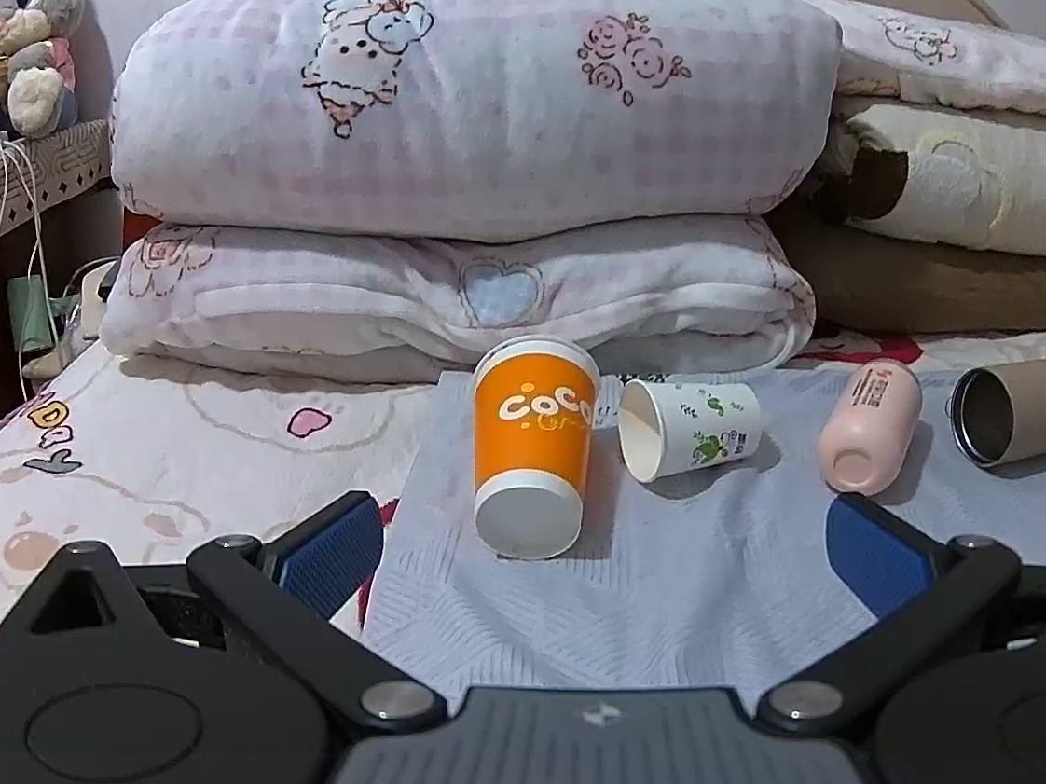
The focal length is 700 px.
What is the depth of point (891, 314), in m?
0.700
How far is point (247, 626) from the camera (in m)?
0.071
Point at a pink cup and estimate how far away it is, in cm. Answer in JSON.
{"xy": [870, 427], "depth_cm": 41.9}
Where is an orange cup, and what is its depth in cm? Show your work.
Location: (533, 385)
Edge pixels: (474, 447), (589, 447)
Apparent span = 589 - 474 = 115 px
Physical span ≈ 6.7 cm
Distance = focal length · physical span / apparent span = 700 · 6.7 / 115 = 40.8 cm
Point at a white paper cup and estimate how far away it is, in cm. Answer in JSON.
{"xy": [673, 427], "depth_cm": 42.1}
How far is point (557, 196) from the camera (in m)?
0.532
